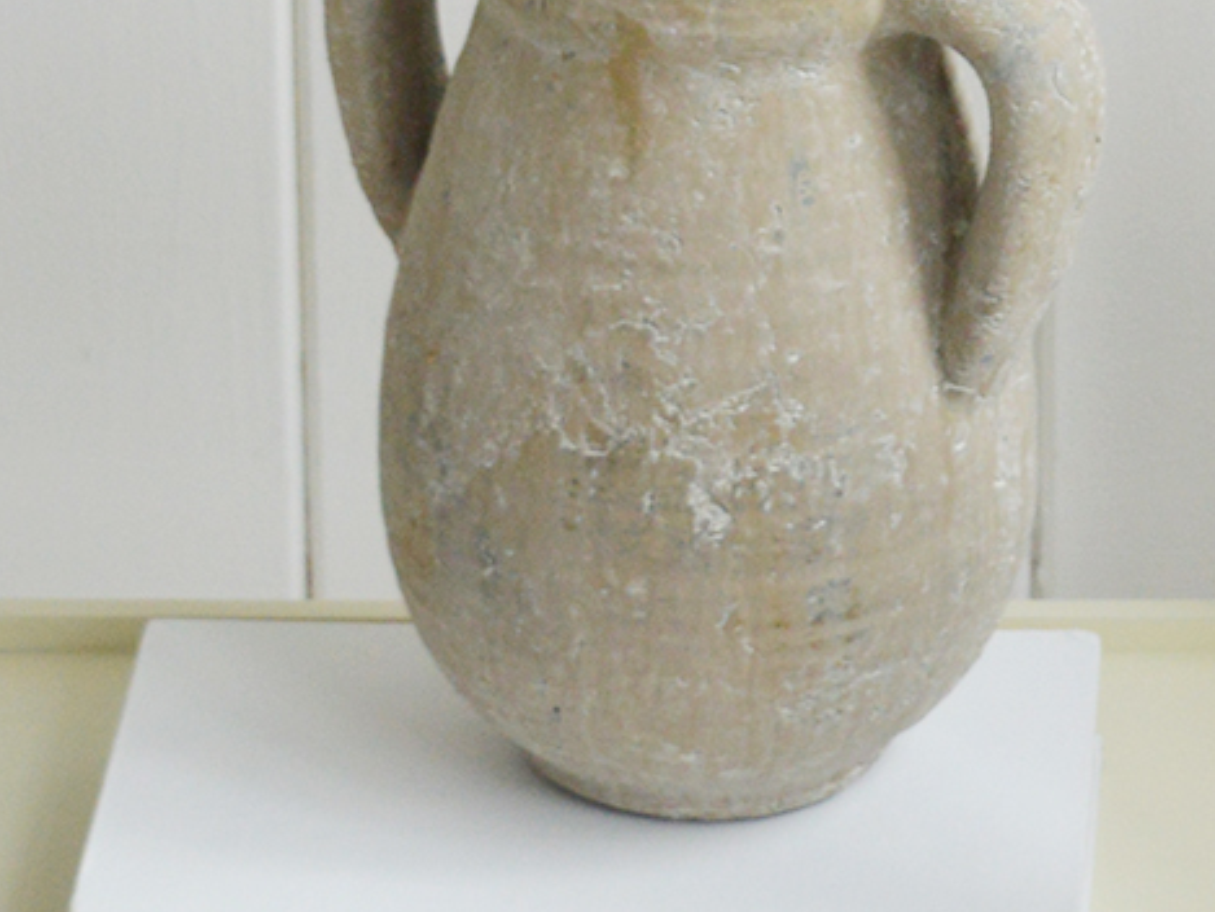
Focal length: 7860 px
I'd like the distance from the camera to the white book @ x=550, y=900. In m, please.
1.80 m
